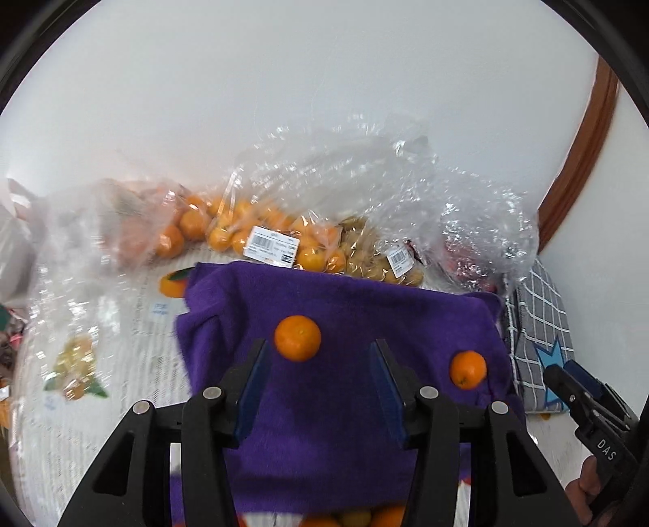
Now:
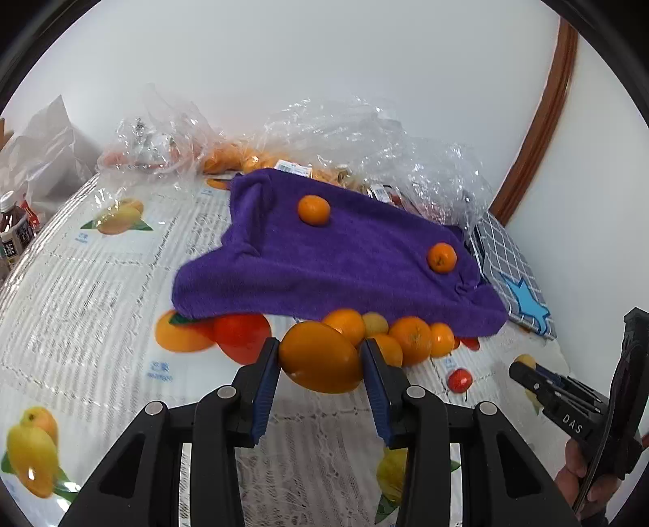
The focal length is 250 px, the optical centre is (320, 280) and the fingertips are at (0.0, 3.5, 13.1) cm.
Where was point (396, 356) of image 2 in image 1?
out of view
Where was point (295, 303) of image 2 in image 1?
[272, 503]
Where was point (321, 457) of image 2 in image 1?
out of view
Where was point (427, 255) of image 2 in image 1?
[449, 366]
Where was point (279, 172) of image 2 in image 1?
[250, 265]
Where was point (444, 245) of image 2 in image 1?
[472, 353]
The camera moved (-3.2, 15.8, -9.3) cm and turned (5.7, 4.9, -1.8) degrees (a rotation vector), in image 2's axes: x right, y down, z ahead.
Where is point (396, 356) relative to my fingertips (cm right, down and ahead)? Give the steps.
Match in image 1: out of view, so can't triangulate
Depth by eye ~ 16.8 cm
Right of the camera ~ 5.5 cm
Down from the camera ~ 5.4 cm
From the fingertips = (right, down, depth) - fingertips = (5.5, 5.4, 16.8) - (0.0, 3.5, 13.1) = (5.5, 1.9, 3.7) cm
Is that point where the fingertips would close? no
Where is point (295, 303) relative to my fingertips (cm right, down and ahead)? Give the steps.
Match in image 1: (272, 503)
Lens distortion: too large to triangulate
Depth by eye ~ 18.8 cm
Right of the camera = (x - centre x) * depth / focal length = (295 - 320) * 18.8 / 250 = -1.9 cm
Down from the camera = (y - centre y) * depth / focal length = (303 - 280) * 18.8 / 250 = 1.7 cm
From the fingertips = (right, down, depth) - fingertips = (-1.9, 1.7, 18.8) - (0.0, 3.5, 13.1) = (-1.9, -1.8, 5.7) cm
Is that point where the fingertips would close? no
